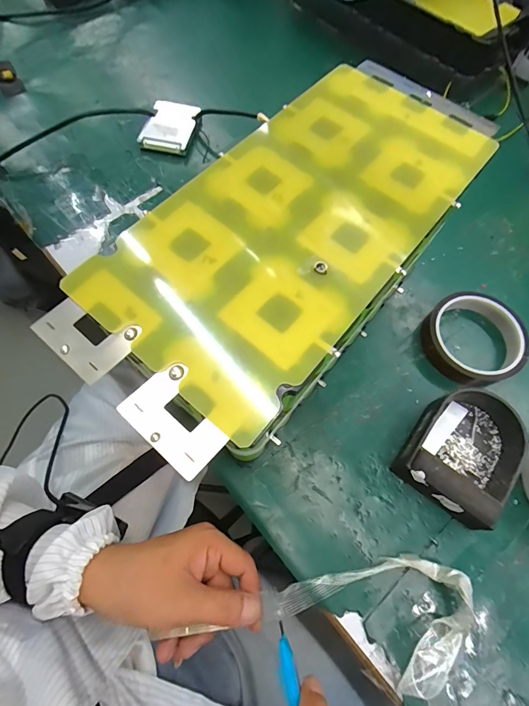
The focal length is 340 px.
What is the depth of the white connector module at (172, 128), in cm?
44.3
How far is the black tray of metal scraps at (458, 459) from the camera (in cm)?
28.5
